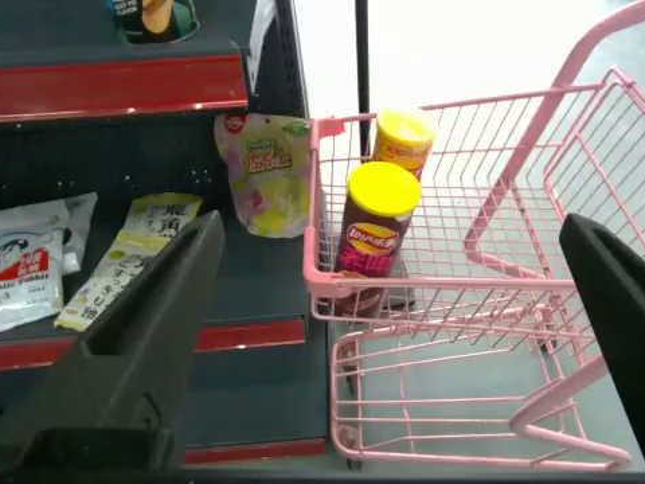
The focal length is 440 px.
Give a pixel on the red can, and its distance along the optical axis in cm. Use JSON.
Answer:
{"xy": [401, 135], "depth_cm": 46.8}

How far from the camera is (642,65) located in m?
2.235

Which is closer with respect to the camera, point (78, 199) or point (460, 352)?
point (78, 199)

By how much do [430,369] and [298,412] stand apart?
1.251 ft

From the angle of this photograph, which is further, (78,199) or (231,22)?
(78,199)

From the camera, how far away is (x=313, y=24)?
2.446 m

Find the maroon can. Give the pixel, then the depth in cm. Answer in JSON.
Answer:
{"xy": [378, 221], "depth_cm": 39.9}

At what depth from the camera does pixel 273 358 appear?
1.049 meters

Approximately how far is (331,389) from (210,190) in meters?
0.498

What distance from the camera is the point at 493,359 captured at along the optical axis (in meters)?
1.141

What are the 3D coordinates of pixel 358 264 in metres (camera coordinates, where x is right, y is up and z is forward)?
(0.038, -0.023, 0.457)

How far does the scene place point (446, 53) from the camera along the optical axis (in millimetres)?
2386

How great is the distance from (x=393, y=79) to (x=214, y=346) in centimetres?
190.7

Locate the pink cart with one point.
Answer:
[492, 280]

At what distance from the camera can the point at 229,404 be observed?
997 millimetres

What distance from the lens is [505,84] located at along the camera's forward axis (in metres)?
2.164

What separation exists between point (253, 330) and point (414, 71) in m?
1.990

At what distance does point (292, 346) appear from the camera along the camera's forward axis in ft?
3.494

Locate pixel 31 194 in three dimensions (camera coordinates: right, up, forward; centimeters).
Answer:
(-53.8, 8.8, 86.0)

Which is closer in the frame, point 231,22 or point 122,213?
point 231,22
